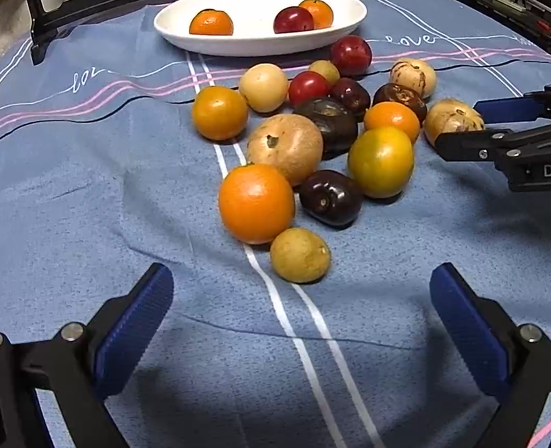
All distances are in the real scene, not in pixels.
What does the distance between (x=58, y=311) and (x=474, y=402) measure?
0.652 ft

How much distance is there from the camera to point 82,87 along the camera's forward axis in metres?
0.26

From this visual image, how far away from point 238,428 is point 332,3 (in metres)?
0.45

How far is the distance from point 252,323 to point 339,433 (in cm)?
6.0

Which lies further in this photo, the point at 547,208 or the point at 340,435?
the point at 547,208

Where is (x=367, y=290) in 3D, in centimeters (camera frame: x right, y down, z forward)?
(4.2, 3.2, 14.3)

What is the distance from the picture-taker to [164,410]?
0.371 ft

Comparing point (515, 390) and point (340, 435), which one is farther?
point (340, 435)

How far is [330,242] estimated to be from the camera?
0.535 ft

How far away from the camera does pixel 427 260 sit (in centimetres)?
15.1

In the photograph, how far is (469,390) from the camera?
0.11 meters

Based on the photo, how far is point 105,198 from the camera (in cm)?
17.5

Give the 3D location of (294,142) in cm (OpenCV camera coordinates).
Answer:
(1.0, -4.3, 16.6)

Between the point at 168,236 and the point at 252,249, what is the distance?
1.74 inches

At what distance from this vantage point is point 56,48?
352 millimetres

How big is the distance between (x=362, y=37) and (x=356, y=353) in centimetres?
33.7

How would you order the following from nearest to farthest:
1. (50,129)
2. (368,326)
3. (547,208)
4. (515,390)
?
(515,390)
(368,326)
(547,208)
(50,129)

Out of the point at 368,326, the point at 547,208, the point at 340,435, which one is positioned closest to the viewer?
the point at 340,435

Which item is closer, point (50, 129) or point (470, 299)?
point (470, 299)

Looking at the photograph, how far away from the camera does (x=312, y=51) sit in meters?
0.29

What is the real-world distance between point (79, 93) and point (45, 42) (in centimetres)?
25.6

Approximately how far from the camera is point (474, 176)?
183 millimetres

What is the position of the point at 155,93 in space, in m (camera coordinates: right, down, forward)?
(-0.108, -0.111, 0.254)
